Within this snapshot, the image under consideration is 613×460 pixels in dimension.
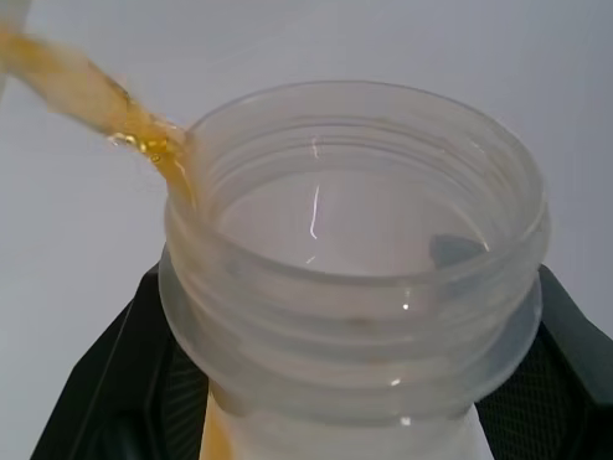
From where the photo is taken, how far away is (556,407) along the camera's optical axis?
67 mm

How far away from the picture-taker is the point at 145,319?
0.07 metres

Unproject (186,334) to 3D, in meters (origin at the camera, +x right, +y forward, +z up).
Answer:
(-0.017, 0.069, -0.015)

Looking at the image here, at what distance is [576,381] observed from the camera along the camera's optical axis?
64 millimetres

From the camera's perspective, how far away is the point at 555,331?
2.70 inches

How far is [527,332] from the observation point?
0.233 ft

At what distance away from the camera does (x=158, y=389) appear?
62mm

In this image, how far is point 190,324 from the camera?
0.225 feet

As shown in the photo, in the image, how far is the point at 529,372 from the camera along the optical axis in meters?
0.07

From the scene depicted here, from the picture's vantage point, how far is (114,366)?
0.211 feet

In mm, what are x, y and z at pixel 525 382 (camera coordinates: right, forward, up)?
(31, 71, -21)
